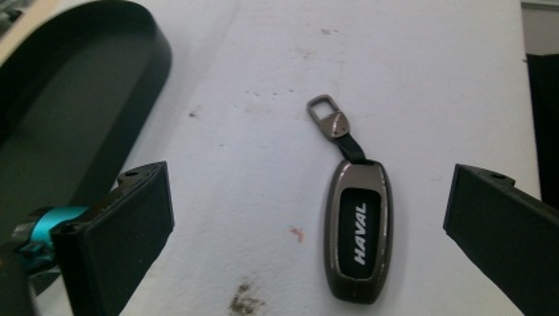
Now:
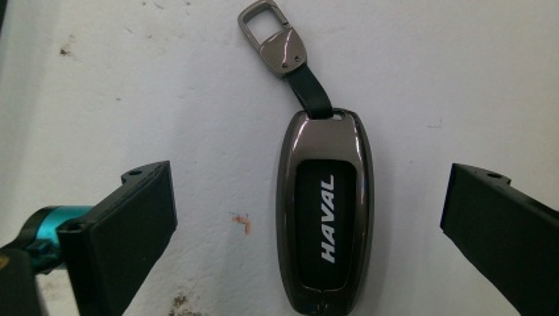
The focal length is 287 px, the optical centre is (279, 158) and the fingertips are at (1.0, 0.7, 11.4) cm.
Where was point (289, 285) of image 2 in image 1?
[331, 276]
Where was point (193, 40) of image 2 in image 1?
[275, 114]
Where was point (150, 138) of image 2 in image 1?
[239, 171]
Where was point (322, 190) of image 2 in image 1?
[356, 212]
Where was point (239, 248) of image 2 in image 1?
[293, 252]
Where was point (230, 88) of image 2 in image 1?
[296, 145]
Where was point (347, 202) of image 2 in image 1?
[374, 221]
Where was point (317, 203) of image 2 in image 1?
[353, 221]
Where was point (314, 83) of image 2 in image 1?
[354, 144]
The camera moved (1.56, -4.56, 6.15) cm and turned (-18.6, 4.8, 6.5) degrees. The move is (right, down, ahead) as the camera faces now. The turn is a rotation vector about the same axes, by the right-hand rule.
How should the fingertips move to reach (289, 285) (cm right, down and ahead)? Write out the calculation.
Match in image 1: (331, 276)
Lens distortion: small
With the camera's turn undone = (331, 276) rotated by (18.6, -4.8, -6.5) degrees = (310, 172)
Shift in y = 172 − 285 = -113 px
Pixels from centre = 172 − 158 = 14 px
Depth = (focal length × move down − pixels from centre × move ahead) / shift = (287 × (-4.56) − 14 × 6.15) / (-113) = (-1308.72 − 86.1) / (-113) = -1394.82 / (-113) = 12.3 cm
Right of the camera = (x − centre x) × depth / focal length = (289 − 279) × 12.3 / 287 = 0.4 cm
Down from the camera = (y − centre y) × depth / focal length = (285 − 158) × 12.3 / 287 = 5.4 cm
Offset = (right, down, depth) − fingertips = (0.4, 5.4, 12.3) − (1.0, 0.7, 11.4) = (-0.6, 4.7, 0.9) cm
Between the fingers? no
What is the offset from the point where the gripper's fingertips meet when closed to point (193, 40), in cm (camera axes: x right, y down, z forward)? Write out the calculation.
Match in image 1: (275, 114)
Lens distortion: small
With the camera's turn undone = (275, 114) rotated by (18.6, -4.8, -6.5) degrees = (238, 12)
Shift in x = 238 − 193 = 45 px
Pixels from centre = 238 − 279 = -41 px
Depth = (focal length × move right − pixels from centre × move ahead) / shift = (287 × 1.56 − (-41) × 6.15) / 45 = (447.72 − (-252.15)) / 45 = 699.87 / 45 = 15.6 cm
Right of the camera = (x − centre x) × depth / focal length = (193 − 279) × 15.6 / 287 = -4.7 cm
Down from the camera = (y − centre y) × depth / focal length = (40 − 158) × 15.6 / 287 = -6.4 cm
Offset = (right, down, depth) − fingertips = (-4.7, -6.4, 15.6) − (1.0, 0.7, 11.4) = (-5.7, -7.1, 4.2) cm
Between the fingers? no
